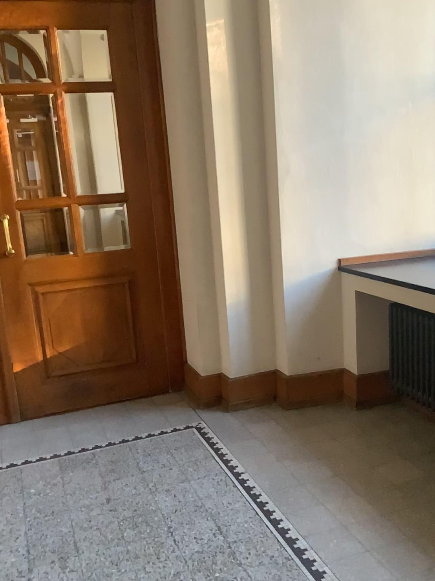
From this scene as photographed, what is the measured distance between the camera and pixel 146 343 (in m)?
4.46

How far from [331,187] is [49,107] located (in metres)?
1.83

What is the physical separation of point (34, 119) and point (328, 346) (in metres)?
2.36

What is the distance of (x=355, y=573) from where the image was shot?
7.79ft

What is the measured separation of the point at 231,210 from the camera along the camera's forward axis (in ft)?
13.0

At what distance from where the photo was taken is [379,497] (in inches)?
114

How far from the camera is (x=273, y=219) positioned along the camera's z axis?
12.7 ft

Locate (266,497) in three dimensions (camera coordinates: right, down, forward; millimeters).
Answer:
(237, 985, 2987)

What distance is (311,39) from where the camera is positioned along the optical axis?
370cm

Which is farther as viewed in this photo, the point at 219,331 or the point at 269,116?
the point at 219,331

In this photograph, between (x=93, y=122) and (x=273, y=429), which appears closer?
(x=273, y=429)

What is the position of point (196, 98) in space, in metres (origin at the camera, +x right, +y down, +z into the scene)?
(-0.13, -1.17, 3.87)

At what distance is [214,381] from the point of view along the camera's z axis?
13.7ft

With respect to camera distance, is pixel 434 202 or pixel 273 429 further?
pixel 434 202

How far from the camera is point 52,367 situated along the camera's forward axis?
426 cm

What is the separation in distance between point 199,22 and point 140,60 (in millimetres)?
557

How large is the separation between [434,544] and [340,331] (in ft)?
5.64

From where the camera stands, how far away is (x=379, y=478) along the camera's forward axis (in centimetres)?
306

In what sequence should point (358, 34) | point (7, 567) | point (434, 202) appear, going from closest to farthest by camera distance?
point (7, 567), point (358, 34), point (434, 202)

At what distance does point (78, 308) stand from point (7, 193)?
866 millimetres

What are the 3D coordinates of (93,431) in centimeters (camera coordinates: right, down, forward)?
(-77, 88, 392)

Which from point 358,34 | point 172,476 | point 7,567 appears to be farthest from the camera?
point 358,34

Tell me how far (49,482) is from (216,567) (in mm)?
1199
